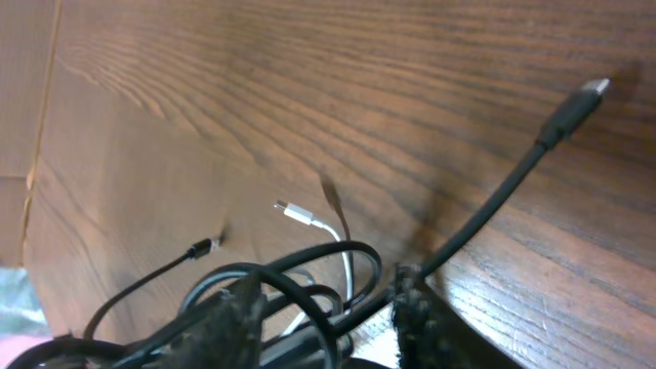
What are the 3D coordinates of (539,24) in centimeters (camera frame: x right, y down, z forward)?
(9.7, -7.2, 14.9)

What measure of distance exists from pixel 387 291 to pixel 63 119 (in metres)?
0.69

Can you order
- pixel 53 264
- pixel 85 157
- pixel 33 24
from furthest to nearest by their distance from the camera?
1. pixel 33 24
2. pixel 53 264
3. pixel 85 157

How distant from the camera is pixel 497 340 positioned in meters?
0.15

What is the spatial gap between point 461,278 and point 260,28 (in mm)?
234

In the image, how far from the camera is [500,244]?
154mm

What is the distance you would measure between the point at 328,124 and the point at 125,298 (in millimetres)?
351

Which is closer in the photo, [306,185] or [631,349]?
[631,349]

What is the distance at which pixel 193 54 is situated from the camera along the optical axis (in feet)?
1.08

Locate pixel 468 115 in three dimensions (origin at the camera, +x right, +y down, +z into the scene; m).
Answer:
(0.072, -0.034, 0.166)

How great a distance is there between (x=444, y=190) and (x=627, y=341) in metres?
0.09

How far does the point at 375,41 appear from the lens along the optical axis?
0.660 feet

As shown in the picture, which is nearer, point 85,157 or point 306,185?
point 306,185

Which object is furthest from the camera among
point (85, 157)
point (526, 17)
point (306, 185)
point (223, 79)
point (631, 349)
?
point (85, 157)

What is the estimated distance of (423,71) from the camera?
7.14 inches

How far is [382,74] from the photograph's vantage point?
19.7 centimetres

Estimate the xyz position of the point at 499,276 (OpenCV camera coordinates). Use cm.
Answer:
(8.1, 4.3, 15.4)

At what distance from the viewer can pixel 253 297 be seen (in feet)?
0.25

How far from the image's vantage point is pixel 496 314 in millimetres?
154

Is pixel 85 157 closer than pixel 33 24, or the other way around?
pixel 85 157

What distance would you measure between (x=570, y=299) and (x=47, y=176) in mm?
820

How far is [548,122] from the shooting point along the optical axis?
0.475 ft

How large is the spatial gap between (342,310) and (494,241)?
93 mm
